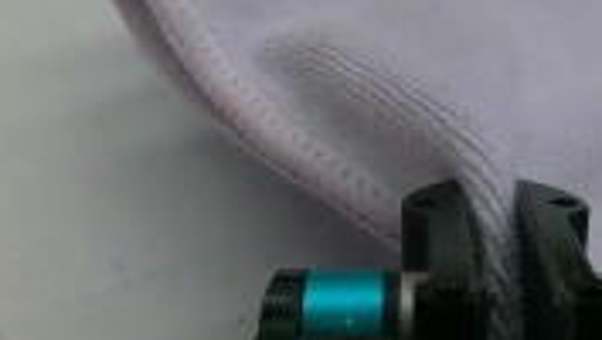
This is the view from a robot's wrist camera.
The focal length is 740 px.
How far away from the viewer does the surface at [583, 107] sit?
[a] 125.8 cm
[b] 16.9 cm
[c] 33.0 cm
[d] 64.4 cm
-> [b] 16.9 cm
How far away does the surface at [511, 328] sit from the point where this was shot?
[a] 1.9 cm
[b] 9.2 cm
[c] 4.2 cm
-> [b] 9.2 cm
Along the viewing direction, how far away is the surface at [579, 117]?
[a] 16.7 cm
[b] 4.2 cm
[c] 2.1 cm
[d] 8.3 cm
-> [a] 16.7 cm
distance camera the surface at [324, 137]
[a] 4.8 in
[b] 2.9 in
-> [a] 4.8 in
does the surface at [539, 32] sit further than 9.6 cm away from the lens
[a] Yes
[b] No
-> [a] Yes
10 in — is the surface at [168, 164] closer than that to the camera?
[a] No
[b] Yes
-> [b] Yes
